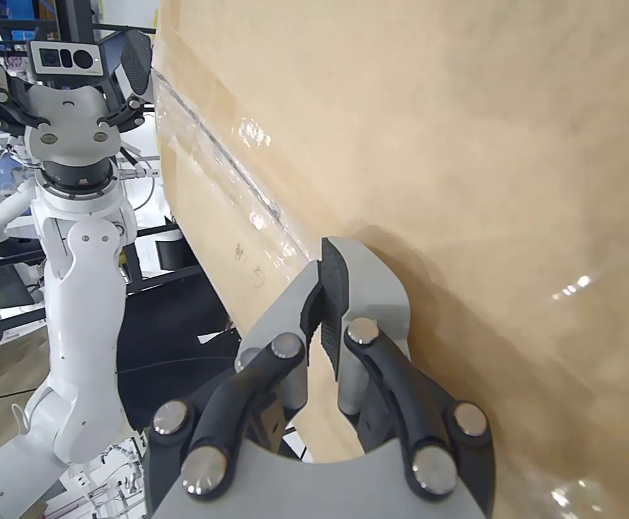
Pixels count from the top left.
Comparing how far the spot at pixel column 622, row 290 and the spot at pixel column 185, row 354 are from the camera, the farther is the spot at pixel column 185, row 354.
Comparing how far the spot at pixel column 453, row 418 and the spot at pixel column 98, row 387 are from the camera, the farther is the spot at pixel column 98, row 387.
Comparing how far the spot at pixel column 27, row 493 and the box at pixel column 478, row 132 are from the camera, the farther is the spot at pixel column 27, row 493.
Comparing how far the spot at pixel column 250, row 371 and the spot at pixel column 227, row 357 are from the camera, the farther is the spot at pixel column 227, row 357.
